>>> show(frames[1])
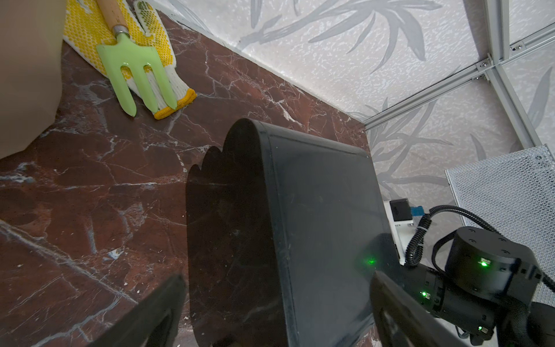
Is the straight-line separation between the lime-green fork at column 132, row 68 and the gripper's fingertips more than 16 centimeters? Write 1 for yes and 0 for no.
1

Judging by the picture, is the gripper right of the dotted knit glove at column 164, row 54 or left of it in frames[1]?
right

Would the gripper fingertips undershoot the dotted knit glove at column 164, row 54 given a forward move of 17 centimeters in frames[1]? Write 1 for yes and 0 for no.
1

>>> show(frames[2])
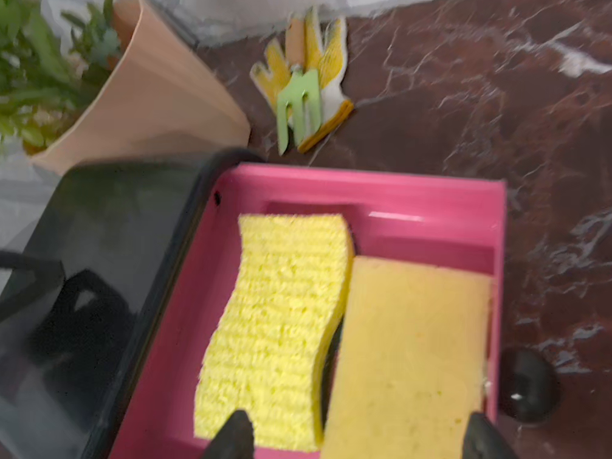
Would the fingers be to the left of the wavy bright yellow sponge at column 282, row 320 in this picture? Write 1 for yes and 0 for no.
0

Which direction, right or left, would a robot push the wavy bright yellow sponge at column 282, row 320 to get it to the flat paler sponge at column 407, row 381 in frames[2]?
right

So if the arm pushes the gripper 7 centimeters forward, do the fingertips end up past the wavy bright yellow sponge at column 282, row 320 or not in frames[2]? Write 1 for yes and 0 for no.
0

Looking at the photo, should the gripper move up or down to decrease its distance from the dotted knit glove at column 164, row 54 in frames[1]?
up

